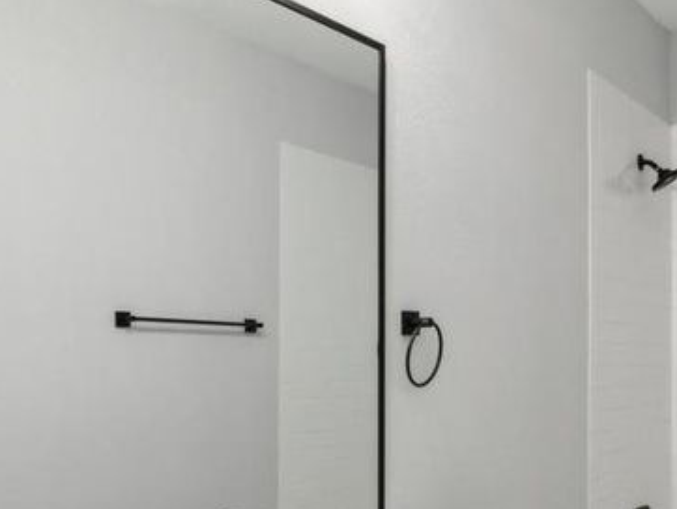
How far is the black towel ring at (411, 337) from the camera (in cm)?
185.7
